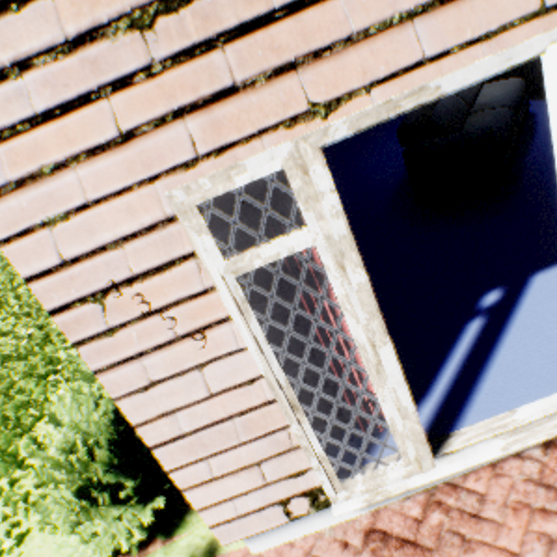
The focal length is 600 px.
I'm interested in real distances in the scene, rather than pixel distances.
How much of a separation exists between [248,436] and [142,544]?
1848 mm

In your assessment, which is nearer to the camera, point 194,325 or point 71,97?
point 71,97

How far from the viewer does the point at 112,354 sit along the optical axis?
10.3ft

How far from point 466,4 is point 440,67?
25 cm

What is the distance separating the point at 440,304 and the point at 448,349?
2.20 ft

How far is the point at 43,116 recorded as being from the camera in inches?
105

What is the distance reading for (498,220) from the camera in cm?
612

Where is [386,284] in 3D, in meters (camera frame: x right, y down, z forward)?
(1.09, 0.09, 5.92)

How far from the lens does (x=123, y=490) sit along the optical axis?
4.40 metres

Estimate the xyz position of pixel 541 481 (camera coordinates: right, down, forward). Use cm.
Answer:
(168, 130, 354)

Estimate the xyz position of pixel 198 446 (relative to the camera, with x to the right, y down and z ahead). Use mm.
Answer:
(-464, 1006, 3456)

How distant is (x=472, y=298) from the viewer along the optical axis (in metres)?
5.12

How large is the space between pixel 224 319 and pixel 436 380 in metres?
2.04

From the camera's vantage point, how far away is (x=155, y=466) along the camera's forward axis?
474 centimetres

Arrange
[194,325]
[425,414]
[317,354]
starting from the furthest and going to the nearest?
1. [425,414]
2. [317,354]
3. [194,325]

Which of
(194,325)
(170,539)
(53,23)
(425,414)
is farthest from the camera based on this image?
(170,539)

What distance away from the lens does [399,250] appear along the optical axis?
21.0 ft

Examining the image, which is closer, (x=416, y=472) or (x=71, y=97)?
(x=71, y=97)

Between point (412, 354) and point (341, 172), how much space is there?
4.95m

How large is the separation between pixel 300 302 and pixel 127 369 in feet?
3.54

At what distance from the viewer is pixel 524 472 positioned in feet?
12.0

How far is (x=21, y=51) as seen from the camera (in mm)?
2552

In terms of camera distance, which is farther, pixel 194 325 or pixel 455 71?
pixel 194 325
